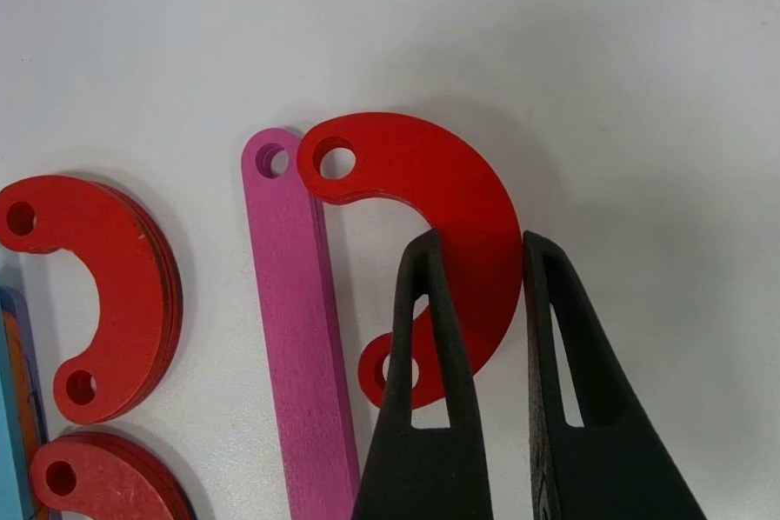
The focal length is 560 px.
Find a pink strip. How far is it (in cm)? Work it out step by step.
Location: (299, 337)
Endpoints: (267, 357), (341, 346)
Span in pixels = sqrt((341 - 267)**2 + (357 - 346)**2) = 75 px
Real span ~ 1.9 cm
Distance from the camera = focal length * real span / span in pixels = 560 * 1.9 / 75 = 14.2 cm
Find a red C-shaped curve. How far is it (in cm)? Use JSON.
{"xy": [451, 199], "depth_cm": 12.4}
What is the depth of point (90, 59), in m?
0.16
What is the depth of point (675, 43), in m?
0.13
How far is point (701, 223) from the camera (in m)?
0.13
